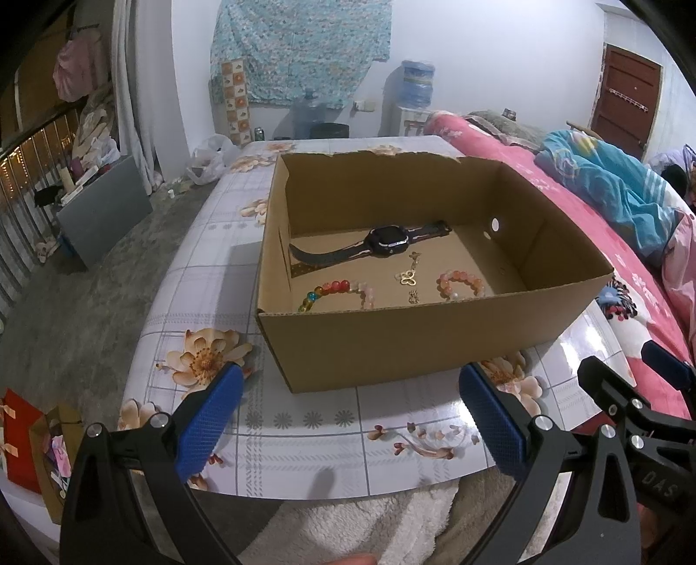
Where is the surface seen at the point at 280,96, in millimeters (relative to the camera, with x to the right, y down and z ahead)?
(-522, -1505, 1576)

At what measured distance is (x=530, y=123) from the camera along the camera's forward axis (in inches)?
66.38

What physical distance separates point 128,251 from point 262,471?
1418 millimetres

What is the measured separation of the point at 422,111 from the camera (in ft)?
5.180

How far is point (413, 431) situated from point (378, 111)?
223.5 centimetres

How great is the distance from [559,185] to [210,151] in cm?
180.1

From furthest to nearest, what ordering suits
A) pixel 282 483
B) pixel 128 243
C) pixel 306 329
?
pixel 128 243 > pixel 282 483 > pixel 306 329

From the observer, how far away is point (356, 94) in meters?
1.646

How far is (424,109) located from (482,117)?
3.786 ft

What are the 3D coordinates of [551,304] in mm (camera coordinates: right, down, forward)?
(159, 8, 166)

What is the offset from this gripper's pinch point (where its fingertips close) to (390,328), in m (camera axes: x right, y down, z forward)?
(0.024, -0.016, 0.017)

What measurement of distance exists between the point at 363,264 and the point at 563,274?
0.788 feet

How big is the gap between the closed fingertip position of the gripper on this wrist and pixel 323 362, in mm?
46

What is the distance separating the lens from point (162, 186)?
4.757ft

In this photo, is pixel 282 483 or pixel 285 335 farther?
pixel 282 483

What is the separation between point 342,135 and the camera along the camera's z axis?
157.3cm

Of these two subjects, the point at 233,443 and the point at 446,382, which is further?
the point at 446,382

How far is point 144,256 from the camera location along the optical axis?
1.002m

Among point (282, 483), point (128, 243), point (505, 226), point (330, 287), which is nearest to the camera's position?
point (282, 483)

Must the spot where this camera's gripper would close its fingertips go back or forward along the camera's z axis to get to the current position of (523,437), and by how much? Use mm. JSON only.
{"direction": "back", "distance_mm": 72}

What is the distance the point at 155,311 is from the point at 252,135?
198.0 cm

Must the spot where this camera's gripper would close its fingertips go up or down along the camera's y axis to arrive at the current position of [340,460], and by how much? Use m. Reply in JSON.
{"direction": "down", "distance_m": 0.094}

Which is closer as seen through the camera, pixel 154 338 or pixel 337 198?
pixel 154 338

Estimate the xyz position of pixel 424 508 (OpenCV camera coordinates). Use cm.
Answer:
(6.6, 18.8, 17.3)

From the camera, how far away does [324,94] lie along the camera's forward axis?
1.609 m

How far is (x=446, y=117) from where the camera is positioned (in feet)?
2.501

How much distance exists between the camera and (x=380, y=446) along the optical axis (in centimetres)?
18.7
